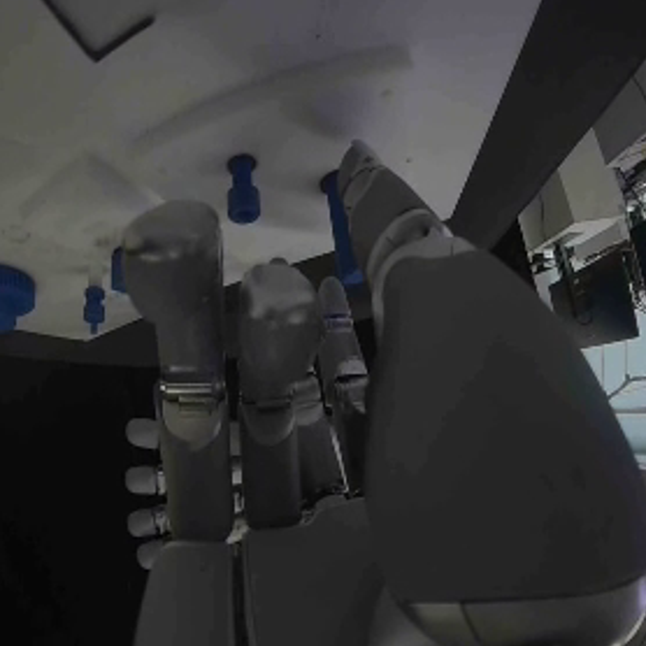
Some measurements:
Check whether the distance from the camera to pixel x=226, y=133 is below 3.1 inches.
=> no
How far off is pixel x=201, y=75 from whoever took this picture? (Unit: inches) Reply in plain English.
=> Pixel x=201, y=75 sits 3.5 inches from the camera.
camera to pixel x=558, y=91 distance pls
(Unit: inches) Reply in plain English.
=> The distance between the lens and pixel x=558, y=91 is 4.5 inches.
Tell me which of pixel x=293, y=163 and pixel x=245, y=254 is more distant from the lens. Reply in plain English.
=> Measured from the camera, the farther of pixel x=293, y=163 and pixel x=245, y=254 is pixel x=245, y=254.
